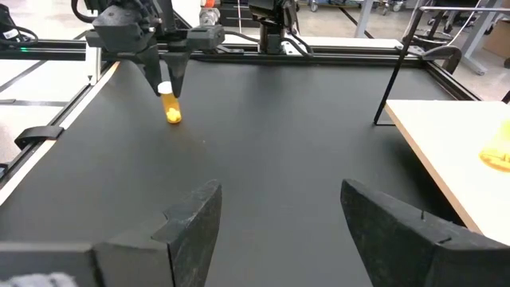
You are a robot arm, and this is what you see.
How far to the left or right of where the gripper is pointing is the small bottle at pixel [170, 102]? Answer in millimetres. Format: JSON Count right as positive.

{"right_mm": -142}

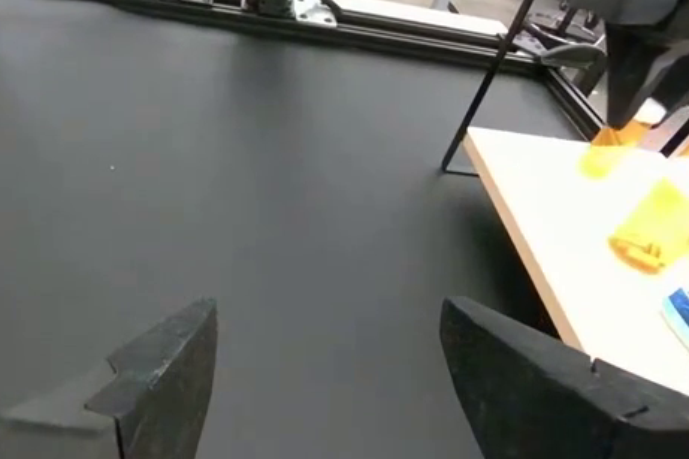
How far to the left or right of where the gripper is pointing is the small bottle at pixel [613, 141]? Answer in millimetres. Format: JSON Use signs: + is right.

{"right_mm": 240}

